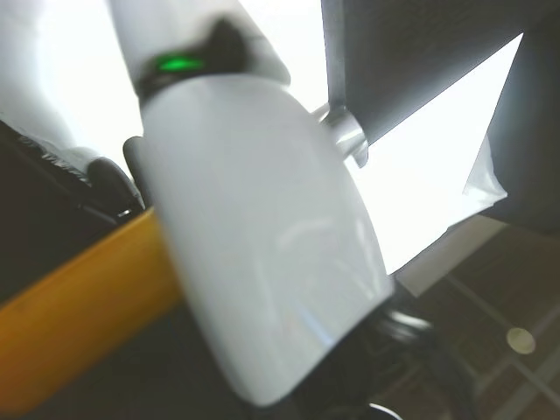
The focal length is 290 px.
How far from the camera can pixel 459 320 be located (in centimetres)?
202.6

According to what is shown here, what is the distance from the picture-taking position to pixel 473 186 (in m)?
0.650

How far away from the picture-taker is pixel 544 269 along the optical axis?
201.8cm

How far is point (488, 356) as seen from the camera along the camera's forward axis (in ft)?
6.105

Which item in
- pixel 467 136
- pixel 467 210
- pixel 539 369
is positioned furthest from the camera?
pixel 539 369

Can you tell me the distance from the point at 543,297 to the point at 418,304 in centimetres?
82.4

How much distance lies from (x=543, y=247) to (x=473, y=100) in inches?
90.55

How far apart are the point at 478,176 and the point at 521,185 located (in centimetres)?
14.6

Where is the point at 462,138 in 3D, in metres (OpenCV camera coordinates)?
(0.304, -0.172, 0.504)

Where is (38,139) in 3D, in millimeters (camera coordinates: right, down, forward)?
(-189, -72, 209)

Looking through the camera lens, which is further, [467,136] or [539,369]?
[539,369]

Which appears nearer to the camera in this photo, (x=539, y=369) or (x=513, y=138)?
(x=513, y=138)

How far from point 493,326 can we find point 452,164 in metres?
1.924

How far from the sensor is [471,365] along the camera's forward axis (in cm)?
187.2

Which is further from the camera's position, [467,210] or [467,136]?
[467,210]

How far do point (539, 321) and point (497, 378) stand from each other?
19.34 inches

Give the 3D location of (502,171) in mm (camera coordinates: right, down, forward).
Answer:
(486, -146, 648)

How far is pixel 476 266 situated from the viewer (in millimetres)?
2134

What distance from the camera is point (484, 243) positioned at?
2.150m

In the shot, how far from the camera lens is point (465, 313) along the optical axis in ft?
6.672

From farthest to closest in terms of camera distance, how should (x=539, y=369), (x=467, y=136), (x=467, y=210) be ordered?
(x=539, y=369) → (x=467, y=210) → (x=467, y=136)

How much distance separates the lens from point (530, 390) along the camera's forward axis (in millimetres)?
1703

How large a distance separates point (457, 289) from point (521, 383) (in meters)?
0.672
